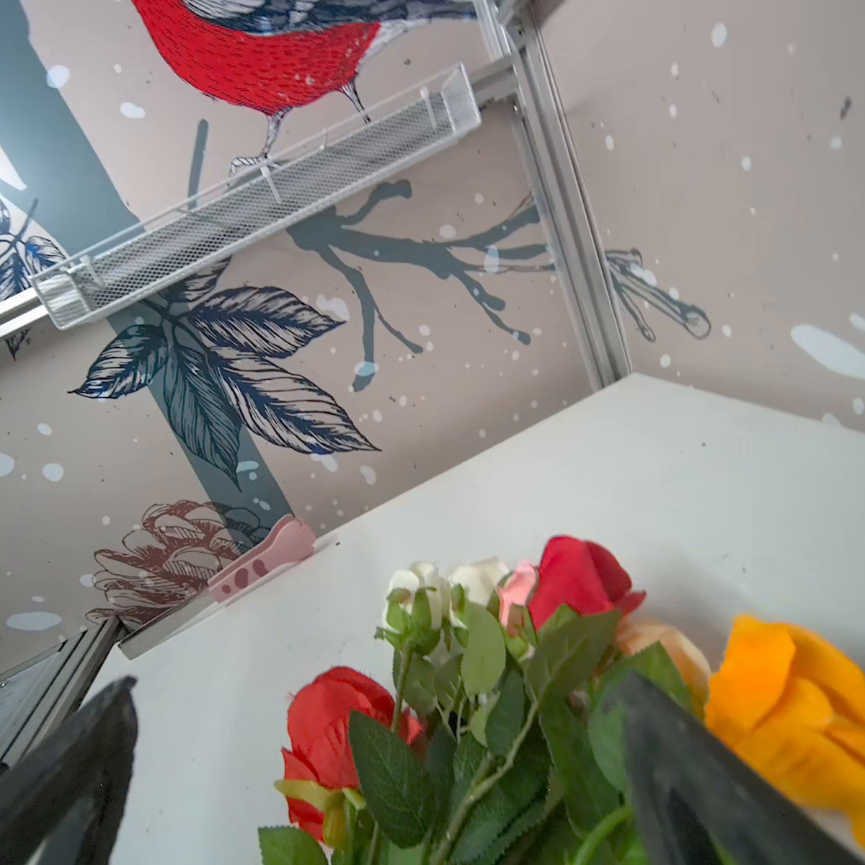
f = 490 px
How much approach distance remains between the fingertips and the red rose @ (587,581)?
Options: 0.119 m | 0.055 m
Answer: 0.119 m
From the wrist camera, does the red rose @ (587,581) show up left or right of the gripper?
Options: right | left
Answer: right
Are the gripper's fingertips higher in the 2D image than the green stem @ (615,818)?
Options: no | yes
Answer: yes
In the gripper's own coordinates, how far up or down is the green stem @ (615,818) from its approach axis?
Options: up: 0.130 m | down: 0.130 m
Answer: down: 0.130 m
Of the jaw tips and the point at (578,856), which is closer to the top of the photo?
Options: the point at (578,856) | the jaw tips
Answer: the jaw tips
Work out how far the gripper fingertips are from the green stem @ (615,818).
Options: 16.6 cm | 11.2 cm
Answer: 16.6 cm
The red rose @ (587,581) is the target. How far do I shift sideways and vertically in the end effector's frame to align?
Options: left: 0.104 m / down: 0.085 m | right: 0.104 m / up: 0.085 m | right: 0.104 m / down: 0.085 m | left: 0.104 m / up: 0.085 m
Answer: right: 0.104 m / down: 0.085 m
